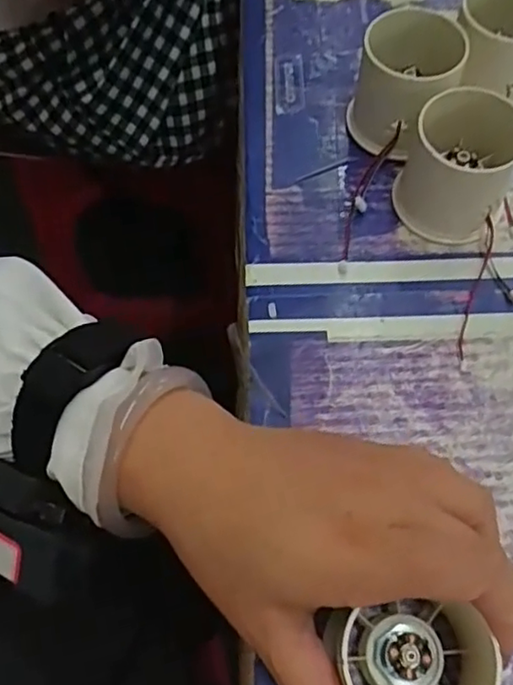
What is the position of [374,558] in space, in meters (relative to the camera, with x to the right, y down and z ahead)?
(0.037, 0.067, 0.190)

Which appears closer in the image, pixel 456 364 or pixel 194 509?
pixel 194 509

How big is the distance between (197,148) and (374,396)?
40.5cm

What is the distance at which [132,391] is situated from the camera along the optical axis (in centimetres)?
23.3

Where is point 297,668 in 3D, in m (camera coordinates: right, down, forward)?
(0.014, 0.110, 0.204)

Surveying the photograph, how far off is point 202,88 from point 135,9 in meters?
0.08

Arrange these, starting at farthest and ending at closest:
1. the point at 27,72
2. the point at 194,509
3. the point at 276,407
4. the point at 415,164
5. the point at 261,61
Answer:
the point at 27,72
the point at 261,61
the point at 415,164
the point at 276,407
the point at 194,509

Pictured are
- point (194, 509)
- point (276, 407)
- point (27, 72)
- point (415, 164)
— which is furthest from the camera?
point (27, 72)

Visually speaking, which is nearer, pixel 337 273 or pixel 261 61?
pixel 337 273

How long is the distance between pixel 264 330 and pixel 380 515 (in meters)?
0.12

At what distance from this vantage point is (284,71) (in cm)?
36.9

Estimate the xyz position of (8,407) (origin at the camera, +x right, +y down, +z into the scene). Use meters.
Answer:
(-0.097, 0.026, 0.248)

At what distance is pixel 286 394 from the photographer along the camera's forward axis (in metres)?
0.28

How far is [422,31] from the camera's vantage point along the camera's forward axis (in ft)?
1.03

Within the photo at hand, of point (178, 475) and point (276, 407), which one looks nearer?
point (178, 475)

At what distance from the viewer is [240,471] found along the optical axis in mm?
223

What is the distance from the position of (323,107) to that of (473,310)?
14.5 centimetres

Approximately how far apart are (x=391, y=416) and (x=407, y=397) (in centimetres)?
1.2

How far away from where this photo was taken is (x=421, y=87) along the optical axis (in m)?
0.30

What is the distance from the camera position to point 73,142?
1.928 feet

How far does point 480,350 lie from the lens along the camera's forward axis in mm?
291

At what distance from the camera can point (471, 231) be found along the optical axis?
31.2cm

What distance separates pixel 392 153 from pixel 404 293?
0.270ft
